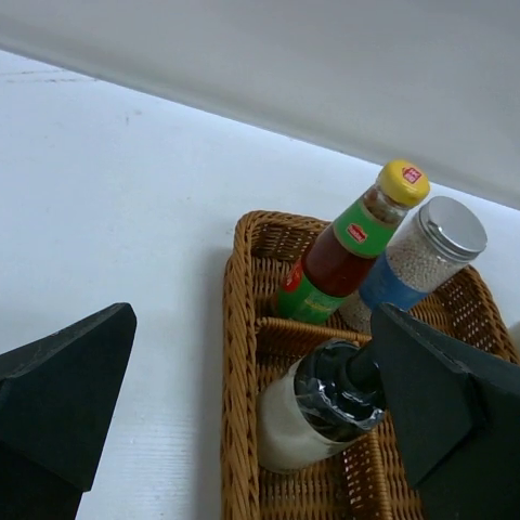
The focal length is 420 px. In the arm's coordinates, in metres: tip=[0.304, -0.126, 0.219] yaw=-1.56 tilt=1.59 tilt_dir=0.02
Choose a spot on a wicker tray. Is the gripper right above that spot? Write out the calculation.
Wicker tray: at (360, 484)
Where the gripper would land: (144, 467)
Error right in the picture ≈ 0.152 m
Error up in the picture ≈ -0.005 m
Picture right, in the arm's axes = (cos(yaw), sin(yaw)) = (cos(-1.56), sin(-1.56)) = (0.011, -1.000)
Picture up, in the arm's axes = (-sin(yaw), cos(yaw)) = (1.000, 0.011)
Move = error right · picture right + error up · picture up = 0.152 · (0.011, -1.000) + (-0.005) · (1.000, 0.011) = (-0.003, -0.152) m
Goal = tip + move = (0.304, -0.126) + (-0.003, -0.152) = (0.301, -0.278) m
Distance to move = √((-0.003)² + (-0.152)²) = 0.152 m
Lined up (within 0.02 m)? 0.152 ≥ 0.02, so no
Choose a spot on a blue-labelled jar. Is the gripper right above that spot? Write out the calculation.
Blue-labelled jar: at (443, 237)
Where the gripper would land: (144, 467)
Error right in the picture ≈ 0.169 m
Error up in the picture ≈ 0.140 m
Picture right, in the arm's axes = (cos(yaw), sin(yaw)) = (cos(-1.56), sin(-1.56)) = (0.011, -1.000)
Picture up, in the arm's axes = (-sin(yaw), cos(yaw)) = (1.000, 0.011)
Move = error right · picture right + error up · picture up = 0.169 · (0.011, -1.000) + 0.140 · (1.000, 0.011) = (0.142, -0.167) m
Goal = tip + move = (0.304, -0.126) + (0.142, -0.167) = (0.446, -0.293) m
Distance to move = √(0.142² + (-0.167)²) = 0.219 m
Lined up (within 0.02 m)? 0.219 ≥ 0.02, so no
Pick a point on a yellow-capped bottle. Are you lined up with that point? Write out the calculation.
Yellow-capped bottle: at (333, 265)
Where the gripper would land: (144, 467)
Error right in the picture ≈ 0.094 m
Error up in the picture ≈ 0.121 m
Picture right, in the arm's axes = (cos(yaw), sin(yaw)) = (cos(-1.56), sin(-1.56)) = (0.011, -1.000)
Picture up, in the arm's axes = (-sin(yaw), cos(yaw)) = (1.000, 0.011)
Move = error right · picture right + error up · picture up = 0.094 · (0.011, -1.000) + 0.121 · (1.000, 0.011) = (0.122, -0.093) m
Goal = tip + move = (0.304, -0.126) + (0.122, -0.093) = (0.426, -0.219) m
Distance to move = √(0.122² + (-0.093)²) = 0.153 m
Lined up (within 0.02 m)? 0.153 ≥ 0.02, so no
